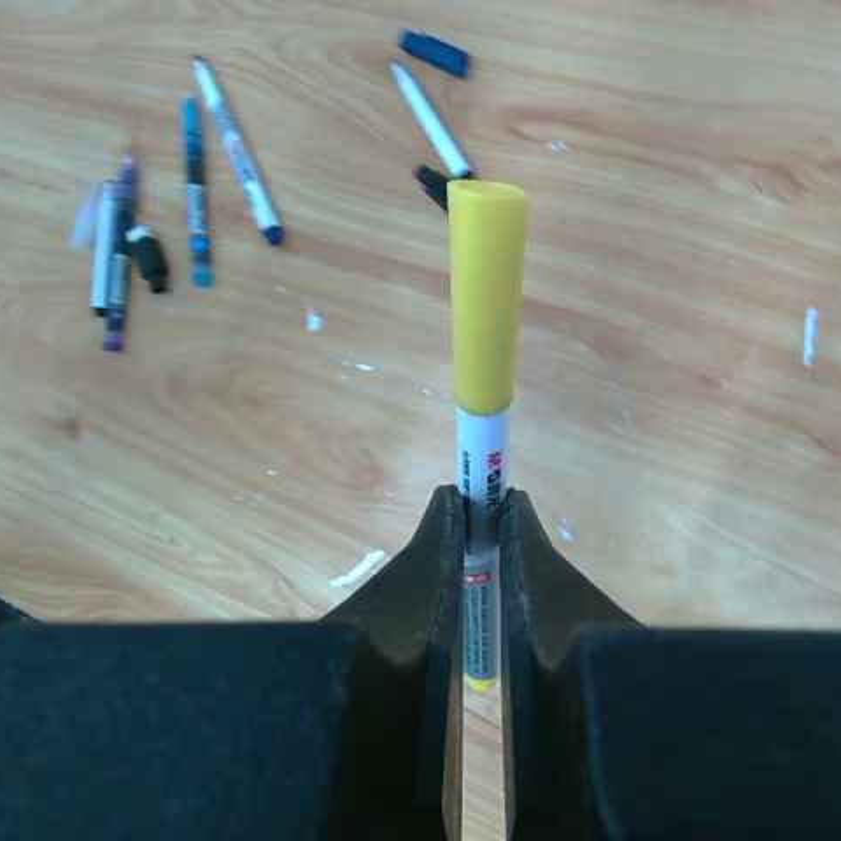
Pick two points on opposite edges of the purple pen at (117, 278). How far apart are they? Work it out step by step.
Real size ≈ 12.2 cm
Edges: (111, 351), (129, 154)
Size in the image = √((129 - 111)² + (351 - 154)²) = 198 px
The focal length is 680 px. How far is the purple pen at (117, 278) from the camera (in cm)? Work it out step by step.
Depth = focal length · real size / size in the image = 680 · 12.2 / 198 = 41.9 cm
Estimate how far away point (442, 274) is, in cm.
35.8
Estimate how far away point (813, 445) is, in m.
0.30
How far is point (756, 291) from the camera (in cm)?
31.7
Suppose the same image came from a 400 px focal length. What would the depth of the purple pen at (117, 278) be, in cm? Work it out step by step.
Depth = focal length · real size / size in the image = 400 · 12.2 / 198 = 24.6 cm
